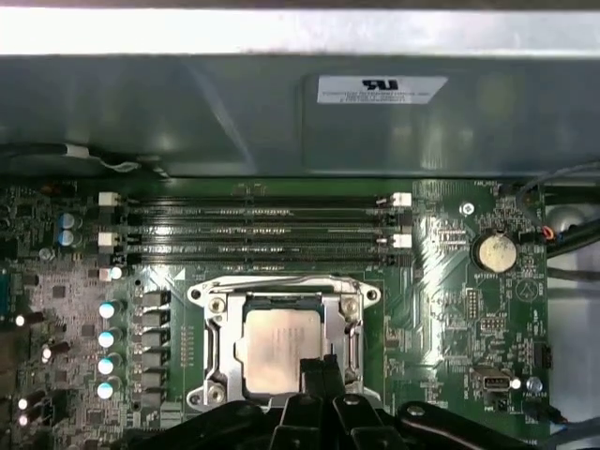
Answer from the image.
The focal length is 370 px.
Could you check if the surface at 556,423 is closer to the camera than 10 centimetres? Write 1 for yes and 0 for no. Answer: 0
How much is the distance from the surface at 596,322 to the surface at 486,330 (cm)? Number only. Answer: 7.3
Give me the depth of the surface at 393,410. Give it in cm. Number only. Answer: 19.7
